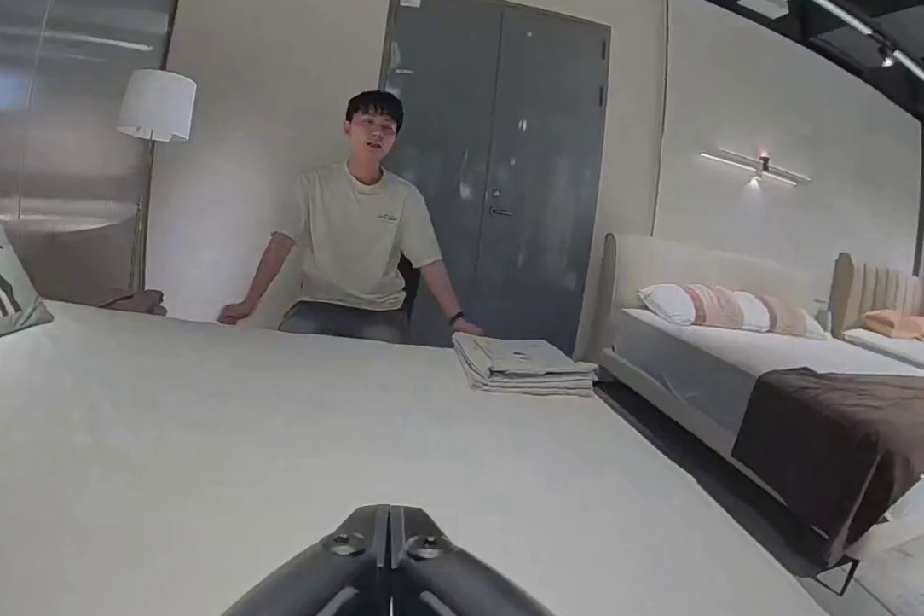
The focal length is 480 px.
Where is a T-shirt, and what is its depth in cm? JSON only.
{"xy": [355, 228], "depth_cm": 146.6}
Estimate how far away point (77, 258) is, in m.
2.04
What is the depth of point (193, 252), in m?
2.73
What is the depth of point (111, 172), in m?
2.23
